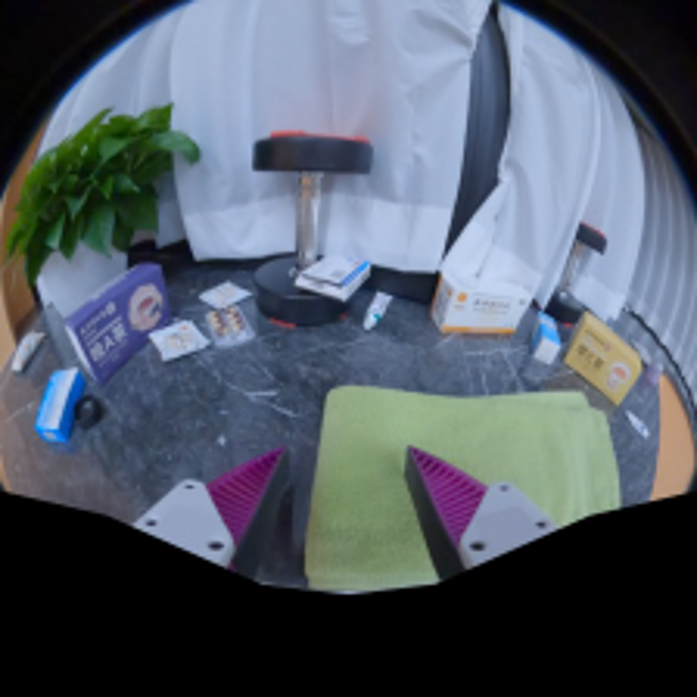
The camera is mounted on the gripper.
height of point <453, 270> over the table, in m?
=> 0.08 metres
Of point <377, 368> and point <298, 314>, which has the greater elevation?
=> point <298, 314>
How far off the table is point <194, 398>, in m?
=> 0.00 metres
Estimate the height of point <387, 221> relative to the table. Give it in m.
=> 0.14 metres
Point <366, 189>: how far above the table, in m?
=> 0.19 metres
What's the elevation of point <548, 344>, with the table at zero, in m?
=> 0.04 metres
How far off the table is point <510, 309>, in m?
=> 0.05 metres
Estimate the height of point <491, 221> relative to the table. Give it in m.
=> 0.18 metres
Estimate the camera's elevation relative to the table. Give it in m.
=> 0.22 metres
